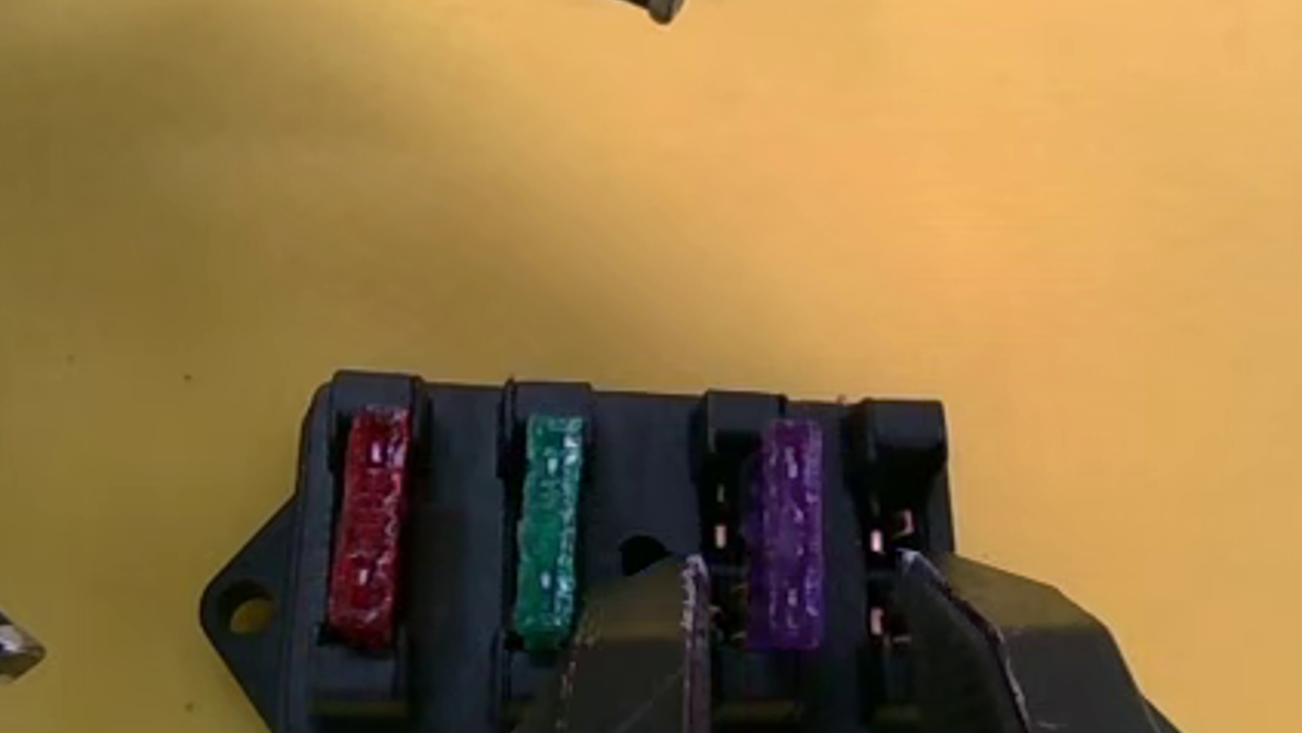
Operator: Tell me the actual length of the purple fuse at (786, 534).
Robot: The maximum extent of the purple fuse at (786, 534) is roughly 0.9 inches.
